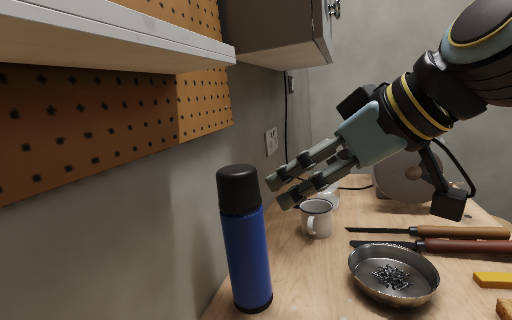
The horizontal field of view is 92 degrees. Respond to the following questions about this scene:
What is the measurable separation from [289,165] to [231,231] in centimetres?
18.5

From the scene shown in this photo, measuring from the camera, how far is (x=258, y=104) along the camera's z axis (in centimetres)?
78.4

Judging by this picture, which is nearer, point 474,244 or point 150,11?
point 150,11

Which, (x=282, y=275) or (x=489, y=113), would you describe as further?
(x=489, y=113)

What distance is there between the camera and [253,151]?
73.1cm

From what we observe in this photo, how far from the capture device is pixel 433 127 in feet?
0.661

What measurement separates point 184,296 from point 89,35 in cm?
39.8

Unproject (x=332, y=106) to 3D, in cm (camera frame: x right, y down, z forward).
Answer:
(61.4, -42.9, 197.5)

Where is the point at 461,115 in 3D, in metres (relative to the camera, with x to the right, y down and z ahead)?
(0.168, -0.036, 0.202)

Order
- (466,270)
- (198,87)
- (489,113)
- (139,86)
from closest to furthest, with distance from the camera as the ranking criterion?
(139,86)
(198,87)
(466,270)
(489,113)

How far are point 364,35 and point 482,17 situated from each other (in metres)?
1.914

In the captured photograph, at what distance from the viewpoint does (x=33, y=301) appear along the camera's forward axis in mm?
210

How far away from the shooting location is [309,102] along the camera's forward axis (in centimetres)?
199.3

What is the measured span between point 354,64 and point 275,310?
1852 mm

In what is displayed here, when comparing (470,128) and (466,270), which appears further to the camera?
(470,128)

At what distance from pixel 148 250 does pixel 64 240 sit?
11.6 centimetres

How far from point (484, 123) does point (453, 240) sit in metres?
1.690

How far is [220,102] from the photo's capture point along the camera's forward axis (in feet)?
1.618

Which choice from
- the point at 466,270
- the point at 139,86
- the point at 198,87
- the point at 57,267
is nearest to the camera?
the point at 57,267

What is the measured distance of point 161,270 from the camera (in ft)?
1.170

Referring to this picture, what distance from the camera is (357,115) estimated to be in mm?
234

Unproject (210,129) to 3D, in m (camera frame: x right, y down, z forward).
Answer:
(-0.084, -0.056, 0.454)

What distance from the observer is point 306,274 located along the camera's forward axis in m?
0.523
